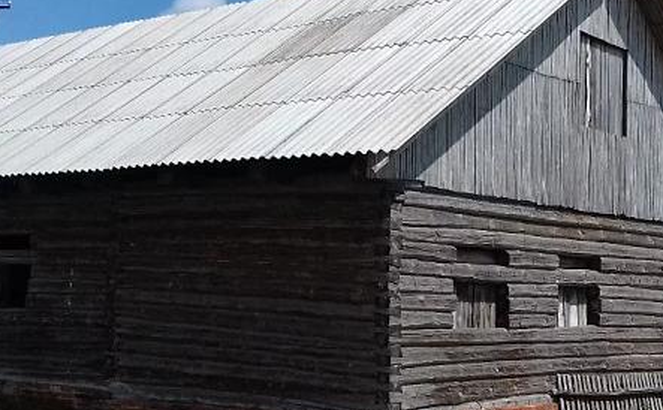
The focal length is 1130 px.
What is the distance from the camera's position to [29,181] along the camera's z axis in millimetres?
15152

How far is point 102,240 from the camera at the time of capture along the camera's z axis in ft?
47.8

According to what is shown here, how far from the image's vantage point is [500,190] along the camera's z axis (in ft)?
44.6

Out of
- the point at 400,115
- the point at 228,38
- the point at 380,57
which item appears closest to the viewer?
the point at 400,115

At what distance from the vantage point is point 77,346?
1474cm

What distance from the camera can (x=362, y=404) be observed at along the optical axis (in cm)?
1204

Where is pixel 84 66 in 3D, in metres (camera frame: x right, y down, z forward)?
(-4.38, -2.46, 19.78)

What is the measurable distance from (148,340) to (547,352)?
502 cm

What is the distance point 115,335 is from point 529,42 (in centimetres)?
637

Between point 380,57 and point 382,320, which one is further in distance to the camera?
point 380,57

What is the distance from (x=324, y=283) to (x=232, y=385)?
1.78m

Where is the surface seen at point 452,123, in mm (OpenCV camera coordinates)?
(1361, -919, 12759)

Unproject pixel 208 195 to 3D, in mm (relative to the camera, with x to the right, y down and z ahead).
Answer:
(-1473, -117, 13475)

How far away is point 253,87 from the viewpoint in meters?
14.8

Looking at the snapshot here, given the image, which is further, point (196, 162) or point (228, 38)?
point (228, 38)

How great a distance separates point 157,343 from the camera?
45.6ft

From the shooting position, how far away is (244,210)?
13.1 metres

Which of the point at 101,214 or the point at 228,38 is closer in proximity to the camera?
the point at 101,214

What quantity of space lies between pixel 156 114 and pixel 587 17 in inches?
233

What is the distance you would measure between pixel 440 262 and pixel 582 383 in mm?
3445

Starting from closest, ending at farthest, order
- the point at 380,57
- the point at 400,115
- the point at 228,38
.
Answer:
the point at 400,115, the point at 380,57, the point at 228,38

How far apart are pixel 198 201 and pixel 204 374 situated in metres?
2.08

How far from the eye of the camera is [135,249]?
14169mm
